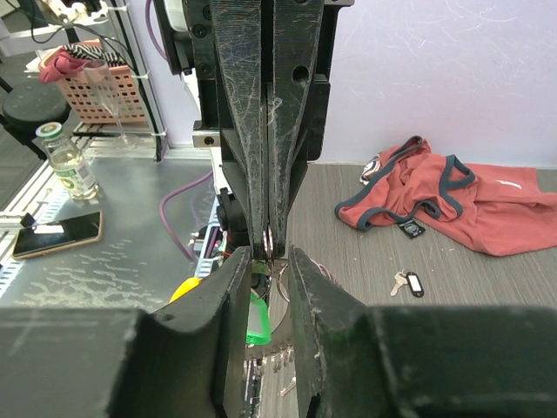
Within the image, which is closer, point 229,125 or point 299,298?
point 299,298

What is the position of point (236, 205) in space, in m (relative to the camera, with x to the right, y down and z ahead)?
(-0.059, -0.012, 0.537)

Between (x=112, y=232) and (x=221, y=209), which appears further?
(x=112, y=232)

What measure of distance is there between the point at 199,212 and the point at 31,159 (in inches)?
82.63

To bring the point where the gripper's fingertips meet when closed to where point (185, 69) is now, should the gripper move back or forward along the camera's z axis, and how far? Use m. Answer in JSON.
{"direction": "forward", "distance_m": 0.367}

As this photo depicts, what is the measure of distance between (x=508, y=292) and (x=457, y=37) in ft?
1.567

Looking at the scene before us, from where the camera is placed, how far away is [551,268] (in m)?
0.596

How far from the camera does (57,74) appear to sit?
0.820m

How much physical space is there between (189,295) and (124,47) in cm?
75.0

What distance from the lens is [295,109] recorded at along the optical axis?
0.152m

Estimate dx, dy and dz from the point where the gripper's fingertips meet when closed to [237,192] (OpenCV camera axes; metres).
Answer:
(-0.018, -0.029, 0.038)

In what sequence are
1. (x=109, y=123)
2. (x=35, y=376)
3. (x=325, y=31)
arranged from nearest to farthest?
(x=35, y=376)
(x=325, y=31)
(x=109, y=123)

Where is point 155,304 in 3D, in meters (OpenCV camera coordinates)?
(-0.200, 0.155, 0.576)

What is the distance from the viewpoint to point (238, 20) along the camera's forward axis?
0.142 m

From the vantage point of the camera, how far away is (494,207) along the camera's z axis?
0.673m

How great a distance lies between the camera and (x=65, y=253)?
65.6 centimetres

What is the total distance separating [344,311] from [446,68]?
76.9 cm

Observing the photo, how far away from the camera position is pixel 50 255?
2.147 ft

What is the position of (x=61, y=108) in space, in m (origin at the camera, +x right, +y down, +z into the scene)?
(-0.863, -0.424, 1.374)

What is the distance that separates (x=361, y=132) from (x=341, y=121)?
0.058 m

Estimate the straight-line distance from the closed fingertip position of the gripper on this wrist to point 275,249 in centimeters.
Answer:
0.4

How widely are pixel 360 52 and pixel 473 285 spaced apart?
1.603 feet

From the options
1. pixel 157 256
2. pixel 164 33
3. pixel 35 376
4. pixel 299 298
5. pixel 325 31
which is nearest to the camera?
pixel 35 376

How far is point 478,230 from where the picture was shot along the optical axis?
63.6 centimetres

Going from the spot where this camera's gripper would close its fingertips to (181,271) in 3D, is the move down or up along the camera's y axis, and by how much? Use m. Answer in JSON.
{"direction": "down", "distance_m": 0.088}

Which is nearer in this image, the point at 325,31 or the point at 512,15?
the point at 325,31

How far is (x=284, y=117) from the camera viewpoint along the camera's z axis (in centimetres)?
15.1
